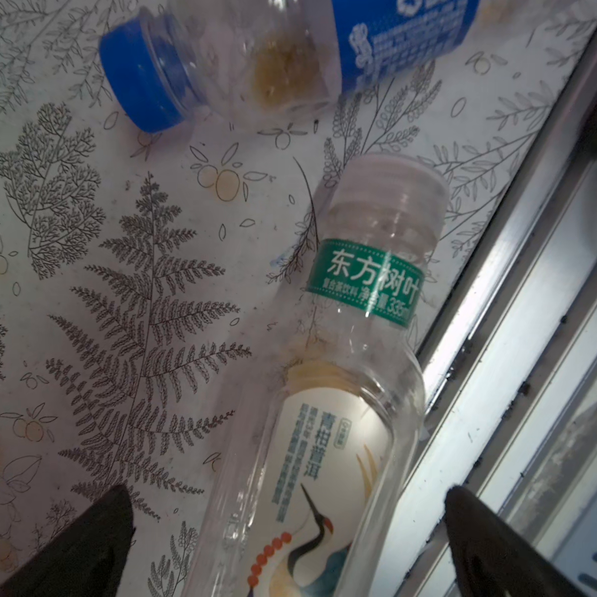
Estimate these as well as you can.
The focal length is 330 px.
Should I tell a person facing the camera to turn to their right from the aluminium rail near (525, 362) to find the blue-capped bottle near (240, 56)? Yes
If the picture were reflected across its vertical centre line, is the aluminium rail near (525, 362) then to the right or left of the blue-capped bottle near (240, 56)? Left
